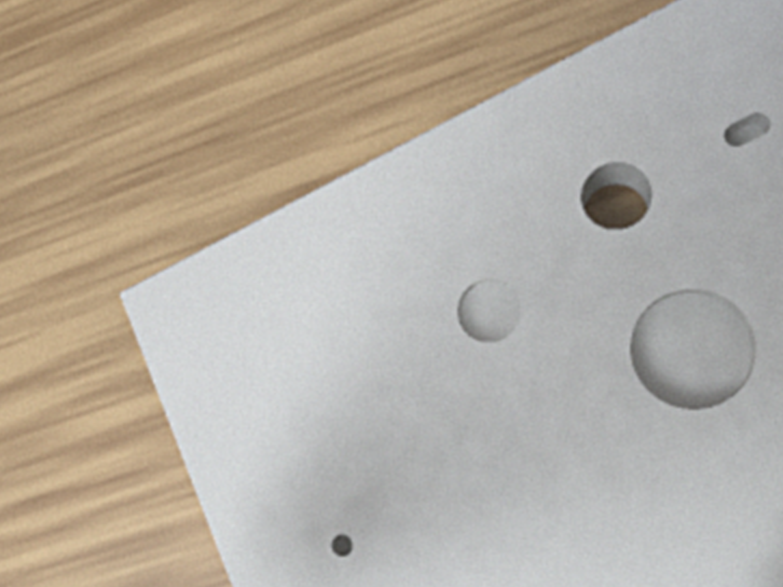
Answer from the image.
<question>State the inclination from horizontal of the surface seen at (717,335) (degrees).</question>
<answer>~0°</answer>
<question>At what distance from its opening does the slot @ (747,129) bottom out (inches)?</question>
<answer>~0.2 in</answer>
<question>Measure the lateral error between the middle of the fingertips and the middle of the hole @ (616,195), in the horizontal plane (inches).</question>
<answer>~3.7 in</answer>
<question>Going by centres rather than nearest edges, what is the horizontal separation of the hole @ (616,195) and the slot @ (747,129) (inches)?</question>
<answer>~1.1 in</answer>
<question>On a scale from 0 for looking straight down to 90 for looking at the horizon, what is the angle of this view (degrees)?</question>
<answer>~18°</answer>
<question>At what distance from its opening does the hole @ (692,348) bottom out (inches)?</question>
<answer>~0.2 in</answer>
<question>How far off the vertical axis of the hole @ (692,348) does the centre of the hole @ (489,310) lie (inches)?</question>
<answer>~1.5 in</answer>
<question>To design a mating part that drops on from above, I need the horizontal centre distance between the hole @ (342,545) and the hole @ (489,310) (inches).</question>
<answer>~2.1 in</answer>
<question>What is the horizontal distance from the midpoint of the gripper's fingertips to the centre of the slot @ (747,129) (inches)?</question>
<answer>~4.5 in</answer>
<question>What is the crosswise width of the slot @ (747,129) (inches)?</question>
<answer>~0.2 in</answer>
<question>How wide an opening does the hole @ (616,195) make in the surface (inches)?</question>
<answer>~0.5 in</answer>
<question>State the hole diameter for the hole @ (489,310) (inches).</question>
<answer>~0.5 in</answer>
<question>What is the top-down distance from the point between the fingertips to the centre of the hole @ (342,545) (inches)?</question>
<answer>~1.2 in</answer>
